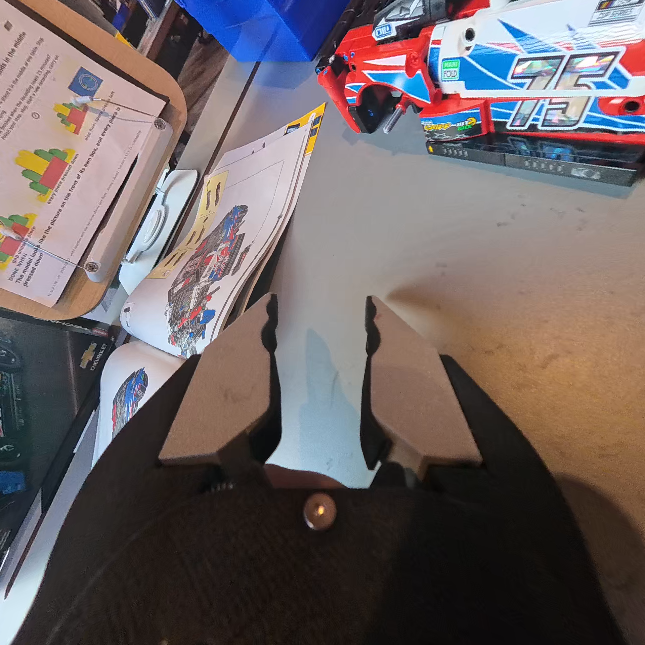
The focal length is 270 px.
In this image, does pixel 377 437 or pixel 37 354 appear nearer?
pixel 377 437

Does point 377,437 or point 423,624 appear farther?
point 377,437

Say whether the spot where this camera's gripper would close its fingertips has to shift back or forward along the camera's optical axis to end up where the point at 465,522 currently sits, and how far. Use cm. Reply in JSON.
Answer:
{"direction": "back", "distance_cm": 10.4}

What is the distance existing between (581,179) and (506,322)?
65mm

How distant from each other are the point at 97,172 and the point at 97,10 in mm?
5682

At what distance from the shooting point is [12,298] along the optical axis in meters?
0.302

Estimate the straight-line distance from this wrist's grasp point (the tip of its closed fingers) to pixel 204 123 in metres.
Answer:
0.515

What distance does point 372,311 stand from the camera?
119mm

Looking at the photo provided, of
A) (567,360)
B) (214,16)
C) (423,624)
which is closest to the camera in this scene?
(423,624)

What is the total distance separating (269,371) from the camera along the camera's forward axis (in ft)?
0.280

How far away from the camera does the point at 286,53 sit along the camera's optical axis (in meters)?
0.317

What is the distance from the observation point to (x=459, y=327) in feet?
0.419

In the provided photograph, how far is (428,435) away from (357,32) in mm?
230

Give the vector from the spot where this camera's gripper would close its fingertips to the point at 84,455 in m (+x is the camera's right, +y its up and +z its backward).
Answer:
(-0.317, -0.192, -0.209)

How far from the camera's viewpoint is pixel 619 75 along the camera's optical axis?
3.46 inches

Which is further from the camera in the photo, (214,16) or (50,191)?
(214,16)

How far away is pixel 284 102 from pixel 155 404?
0.365m

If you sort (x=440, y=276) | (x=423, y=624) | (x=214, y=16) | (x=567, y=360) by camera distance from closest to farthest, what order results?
(x=423, y=624), (x=567, y=360), (x=440, y=276), (x=214, y=16)

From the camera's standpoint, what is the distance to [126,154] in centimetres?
32.6

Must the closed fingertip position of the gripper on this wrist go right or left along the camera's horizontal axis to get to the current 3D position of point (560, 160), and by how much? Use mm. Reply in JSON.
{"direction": "right", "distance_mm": 98}

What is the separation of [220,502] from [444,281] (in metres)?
0.131

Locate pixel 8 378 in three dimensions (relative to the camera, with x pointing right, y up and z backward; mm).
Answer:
(-415, -74, -358)

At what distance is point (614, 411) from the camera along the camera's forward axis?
0.090 meters

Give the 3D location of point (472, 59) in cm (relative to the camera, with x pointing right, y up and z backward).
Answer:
(6.5, 11.4, -11.7)

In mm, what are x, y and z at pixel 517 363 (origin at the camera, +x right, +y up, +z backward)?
(79, -17, -110)

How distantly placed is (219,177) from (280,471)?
0.359 meters

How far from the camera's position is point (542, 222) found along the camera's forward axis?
4.70 inches
